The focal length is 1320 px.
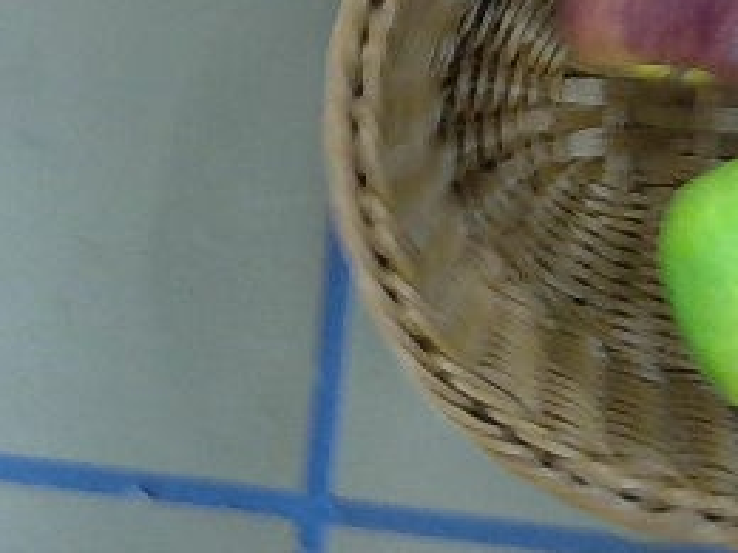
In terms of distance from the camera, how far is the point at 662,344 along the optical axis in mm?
431

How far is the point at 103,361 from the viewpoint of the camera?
446 millimetres

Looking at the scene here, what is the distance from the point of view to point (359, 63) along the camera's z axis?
36.3 centimetres

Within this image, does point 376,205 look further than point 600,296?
No

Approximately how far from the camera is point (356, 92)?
0.366 meters

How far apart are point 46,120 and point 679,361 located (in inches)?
8.69

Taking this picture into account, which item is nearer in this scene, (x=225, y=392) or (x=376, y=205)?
(x=376, y=205)

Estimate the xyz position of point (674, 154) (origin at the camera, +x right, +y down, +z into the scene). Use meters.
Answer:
(0.097, -0.039, 0.421)

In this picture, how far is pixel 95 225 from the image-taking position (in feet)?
1.436

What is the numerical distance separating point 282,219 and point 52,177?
78 mm

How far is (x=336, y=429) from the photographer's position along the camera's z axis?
45.1cm

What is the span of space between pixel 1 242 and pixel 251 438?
0.351 ft

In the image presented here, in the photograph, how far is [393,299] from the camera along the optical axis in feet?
1.236

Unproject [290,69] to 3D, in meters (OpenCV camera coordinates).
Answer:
(-0.026, -0.068, 0.429)

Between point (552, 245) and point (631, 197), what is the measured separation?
1.15 inches

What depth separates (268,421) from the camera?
0.450 meters

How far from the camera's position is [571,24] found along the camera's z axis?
14.70 inches

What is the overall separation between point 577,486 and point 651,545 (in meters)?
0.092

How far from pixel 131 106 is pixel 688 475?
0.682 ft

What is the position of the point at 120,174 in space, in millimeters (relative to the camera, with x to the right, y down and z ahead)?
(-83, -34, 435)
